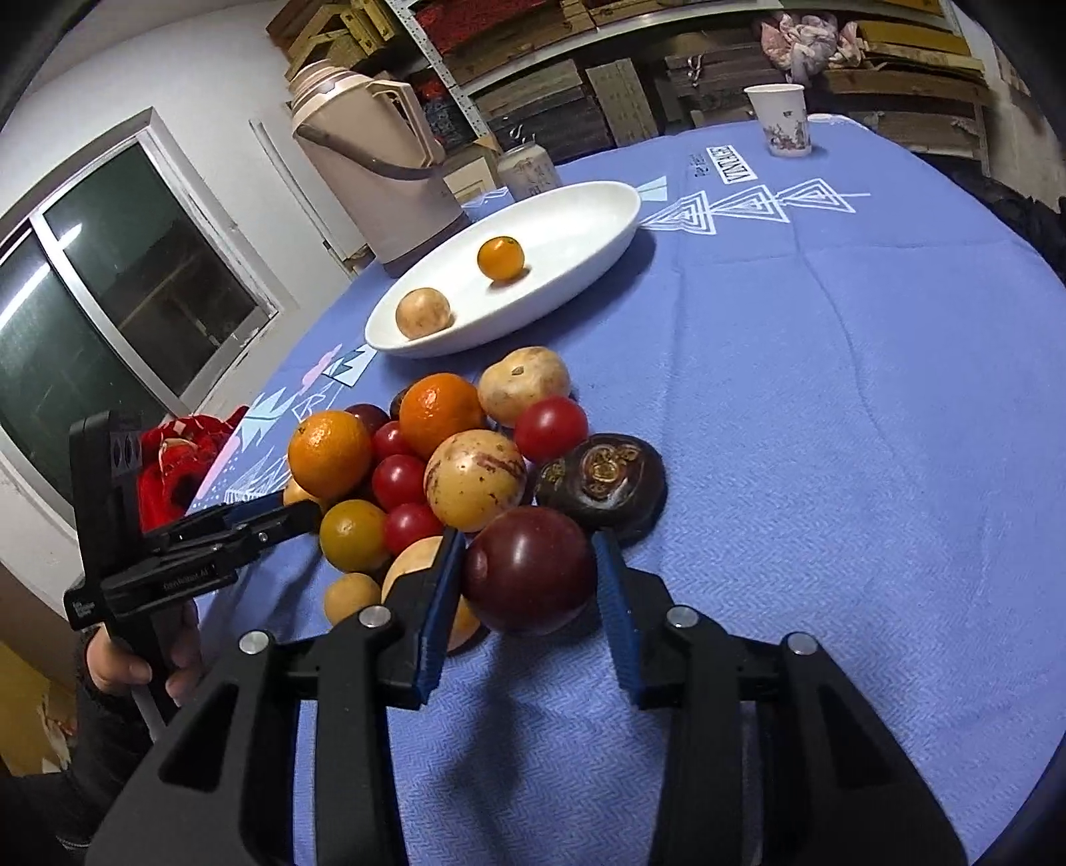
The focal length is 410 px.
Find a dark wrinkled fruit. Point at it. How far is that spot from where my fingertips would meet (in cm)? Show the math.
Where the fingertips would meet: pixel (529, 551), depth: about 12.9 cm
Dark wrinkled fruit: pixel (608, 482), depth: about 13.8 cm
Forward = object depth - fingertip depth = 13.8 - 12.9 = 0.9 cm
Right of the fingertips: about 2.7 cm
Down from the fingertips: about -2.1 cm
Distance = sqrt(forward^2 + right^2 + down^2) = sqrt(0.9^2 + 2.7^2 + (-2.1)^2) = 3.5 cm
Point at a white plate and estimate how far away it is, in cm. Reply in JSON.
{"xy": [571, 232], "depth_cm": 34.2}
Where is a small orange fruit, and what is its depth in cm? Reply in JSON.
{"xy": [331, 443], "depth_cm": 18.2}
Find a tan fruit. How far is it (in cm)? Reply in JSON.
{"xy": [420, 554], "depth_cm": 14.0}
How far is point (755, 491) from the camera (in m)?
0.13
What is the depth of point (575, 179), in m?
0.50
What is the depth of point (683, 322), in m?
0.20
